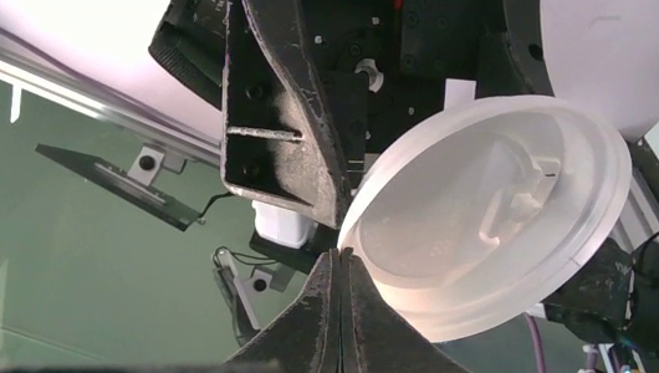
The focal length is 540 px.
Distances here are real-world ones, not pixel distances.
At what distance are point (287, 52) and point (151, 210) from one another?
2.001 ft

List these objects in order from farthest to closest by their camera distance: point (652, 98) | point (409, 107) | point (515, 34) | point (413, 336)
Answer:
point (652, 98), point (409, 107), point (515, 34), point (413, 336)

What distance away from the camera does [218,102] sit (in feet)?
1.13

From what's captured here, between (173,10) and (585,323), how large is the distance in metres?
0.43

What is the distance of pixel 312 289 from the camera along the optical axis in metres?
0.11

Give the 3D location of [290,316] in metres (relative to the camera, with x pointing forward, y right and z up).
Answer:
(0.096, -0.007, -0.023)

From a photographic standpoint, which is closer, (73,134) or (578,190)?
(578,190)

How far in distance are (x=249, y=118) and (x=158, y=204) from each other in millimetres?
603

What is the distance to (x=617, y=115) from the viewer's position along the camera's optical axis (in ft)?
2.37

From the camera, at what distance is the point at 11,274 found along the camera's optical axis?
1306 mm

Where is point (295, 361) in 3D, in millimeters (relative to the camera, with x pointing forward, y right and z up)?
(75, -5, -25)

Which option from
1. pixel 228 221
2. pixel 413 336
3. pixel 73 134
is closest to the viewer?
pixel 413 336

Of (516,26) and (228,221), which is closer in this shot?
(516,26)

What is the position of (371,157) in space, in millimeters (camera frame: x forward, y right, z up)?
(241, 19, 13)

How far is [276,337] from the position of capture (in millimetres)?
86

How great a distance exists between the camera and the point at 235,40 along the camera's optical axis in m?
0.20

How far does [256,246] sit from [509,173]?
0.45m

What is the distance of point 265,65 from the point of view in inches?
8.08

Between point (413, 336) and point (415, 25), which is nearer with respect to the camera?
point (413, 336)

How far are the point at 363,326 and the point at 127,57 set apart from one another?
755 mm

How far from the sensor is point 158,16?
71.3 cm

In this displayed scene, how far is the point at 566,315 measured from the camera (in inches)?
18.89

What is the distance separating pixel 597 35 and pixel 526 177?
600 millimetres
